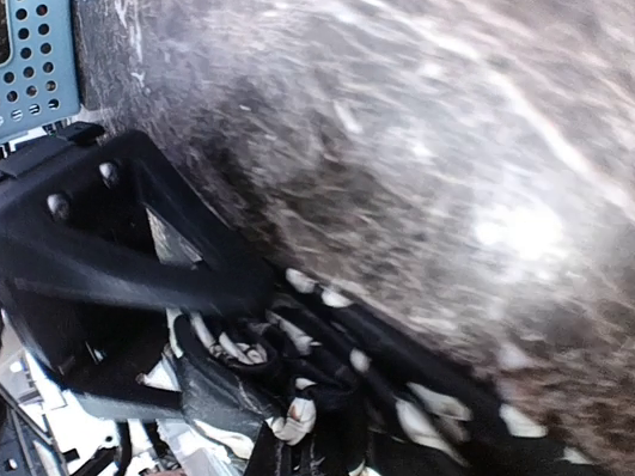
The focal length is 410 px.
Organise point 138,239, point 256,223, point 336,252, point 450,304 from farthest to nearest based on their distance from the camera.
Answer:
point 138,239
point 256,223
point 336,252
point 450,304

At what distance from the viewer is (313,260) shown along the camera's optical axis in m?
0.094

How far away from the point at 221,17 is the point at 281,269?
0.067 m

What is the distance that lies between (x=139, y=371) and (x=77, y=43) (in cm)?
24.4

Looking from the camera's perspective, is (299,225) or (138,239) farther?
(138,239)

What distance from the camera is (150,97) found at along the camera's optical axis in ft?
0.482

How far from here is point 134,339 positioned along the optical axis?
0.153 metres

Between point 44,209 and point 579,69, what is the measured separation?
0.396 ft

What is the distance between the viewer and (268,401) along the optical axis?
8.7 cm

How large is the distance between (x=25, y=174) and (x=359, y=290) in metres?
0.106

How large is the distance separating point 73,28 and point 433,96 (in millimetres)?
303

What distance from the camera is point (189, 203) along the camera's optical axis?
0.378ft

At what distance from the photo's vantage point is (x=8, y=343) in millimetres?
110

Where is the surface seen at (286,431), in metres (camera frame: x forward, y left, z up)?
(0.082, 0.006, -0.042)

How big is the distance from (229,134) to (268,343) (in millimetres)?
55

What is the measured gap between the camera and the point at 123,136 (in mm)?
123

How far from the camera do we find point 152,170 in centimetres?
11.9

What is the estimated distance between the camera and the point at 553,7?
0.038 meters

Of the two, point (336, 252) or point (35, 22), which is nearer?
point (336, 252)

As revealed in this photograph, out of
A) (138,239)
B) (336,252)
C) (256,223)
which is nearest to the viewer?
(336,252)

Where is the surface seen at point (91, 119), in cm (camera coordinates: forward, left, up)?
(25.9, 16.5, 8.6)

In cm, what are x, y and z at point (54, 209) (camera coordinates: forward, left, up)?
(9.9, 7.4, 0.7)

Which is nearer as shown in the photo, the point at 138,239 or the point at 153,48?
the point at 153,48
